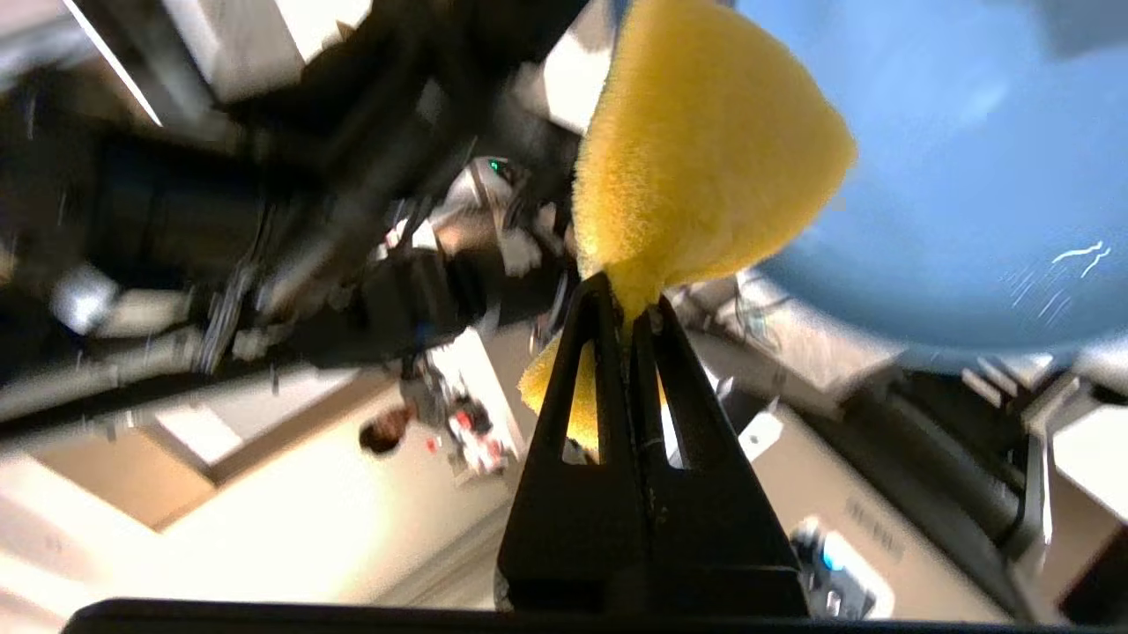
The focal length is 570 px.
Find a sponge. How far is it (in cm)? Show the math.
Pixel: (718, 152)
Edges: (608, 79), (770, 254)
Apparent span = sqrt((770 - 608)**2 + (254 - 79)**2) = 238 px
Real span ~ 5.2 cm
Depth = focal length * real span / apparent span = 570 * 5.2 / 238 = 12.5 cm
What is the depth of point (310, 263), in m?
0.230
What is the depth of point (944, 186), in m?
0.192
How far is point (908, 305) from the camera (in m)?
0.209
